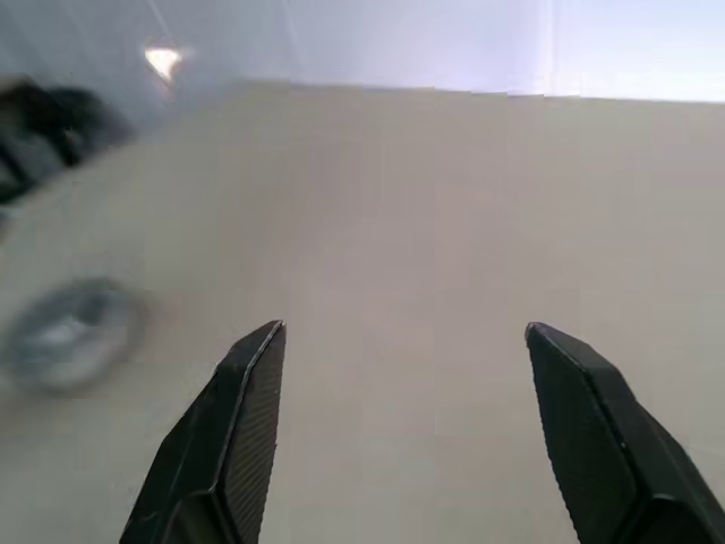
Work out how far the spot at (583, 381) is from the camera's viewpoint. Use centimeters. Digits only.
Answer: 7.7
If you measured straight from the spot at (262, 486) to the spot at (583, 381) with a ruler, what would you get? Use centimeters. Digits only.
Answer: 5.9
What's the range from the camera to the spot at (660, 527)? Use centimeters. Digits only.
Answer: 6.1
